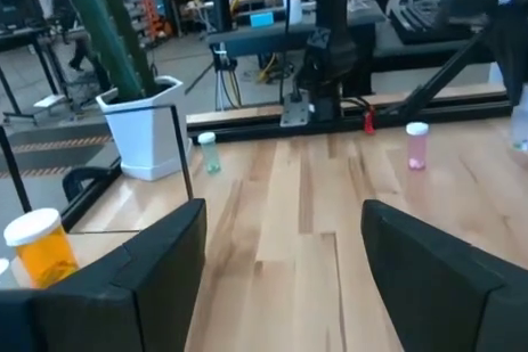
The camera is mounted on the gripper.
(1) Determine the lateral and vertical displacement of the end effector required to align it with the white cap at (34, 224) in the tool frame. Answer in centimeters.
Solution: left: 20.2 cm, then down: 11.6 cm
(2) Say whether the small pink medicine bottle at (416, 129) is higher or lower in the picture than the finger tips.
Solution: higher
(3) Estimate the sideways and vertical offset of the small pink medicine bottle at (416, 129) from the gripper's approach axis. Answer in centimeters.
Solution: right: 21.2 cm, then down: 8.8 cm
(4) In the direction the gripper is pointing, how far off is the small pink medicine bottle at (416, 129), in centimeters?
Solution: about 38.3 cm
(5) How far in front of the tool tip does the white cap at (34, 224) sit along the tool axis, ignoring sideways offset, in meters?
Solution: about 0.184 m
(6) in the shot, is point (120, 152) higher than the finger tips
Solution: yes
